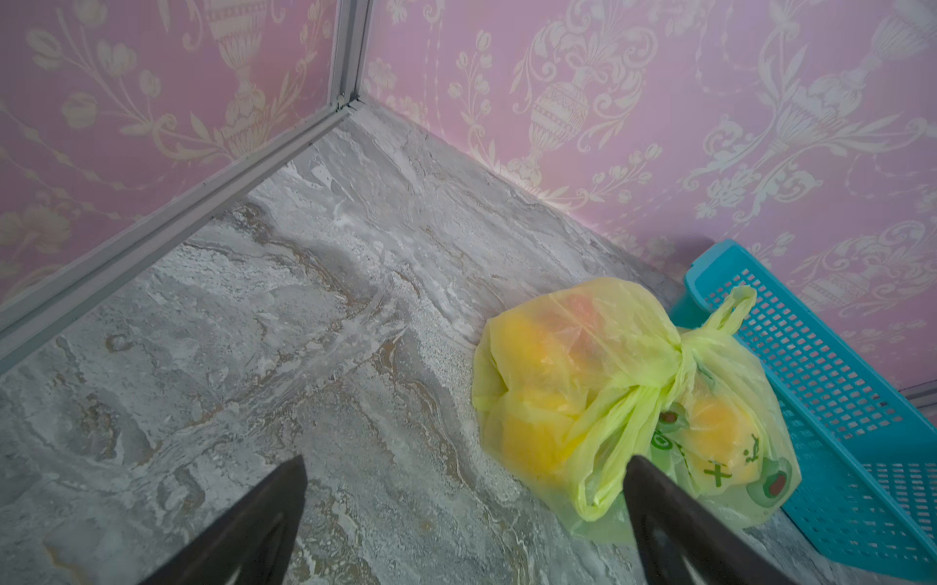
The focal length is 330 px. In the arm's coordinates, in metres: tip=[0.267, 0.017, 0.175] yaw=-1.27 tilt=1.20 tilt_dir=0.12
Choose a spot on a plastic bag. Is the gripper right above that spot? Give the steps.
Plastic bag: at (597, 386)
Spot straight below the gripper: (355, 536)
Offset right in the picture ≈ 0.148 m
Offset up in the picture ≈ 0.084 m
Picture right, in the arm's axes = (cos(yaw), sin(yaw)) = (cos(-1.27), sin(-1.27)) = (0.296, -0.955)
Picture up, in the arm's axes = (-sin(yaw), cos(yaw)) = (0.955, 0.296)
Move = offset right * picture right + offset up * picture up = 0.148 * (0.296, -0.955) + 0.084 * (0.955, 0.296) = (0.124, -0.116) m
New position = tip + move = (0.267, 0.017) + (0.124, -0.116) = (0.391, -0.099) m
Length of the move = sqrt(0.124^2 + (-0.116)^2) = 0.170 m
Lined up (within 0.02 m)? 0.170 >= 0.02, so no
